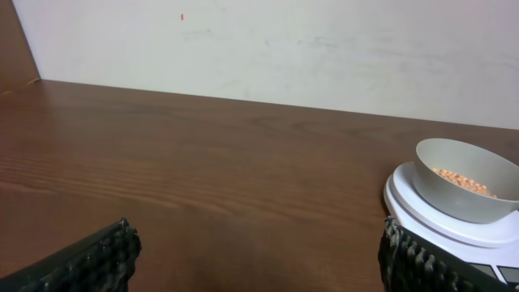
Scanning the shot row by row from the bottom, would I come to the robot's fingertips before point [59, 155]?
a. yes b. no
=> a
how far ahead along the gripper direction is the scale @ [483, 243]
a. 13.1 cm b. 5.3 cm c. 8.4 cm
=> a
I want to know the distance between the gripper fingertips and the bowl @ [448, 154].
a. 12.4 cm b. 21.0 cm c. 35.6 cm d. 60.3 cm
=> c
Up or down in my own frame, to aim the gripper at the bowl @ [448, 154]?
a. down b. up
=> a
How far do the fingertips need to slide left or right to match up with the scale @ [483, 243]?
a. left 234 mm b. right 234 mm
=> b
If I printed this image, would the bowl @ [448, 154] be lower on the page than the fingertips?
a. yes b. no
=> b
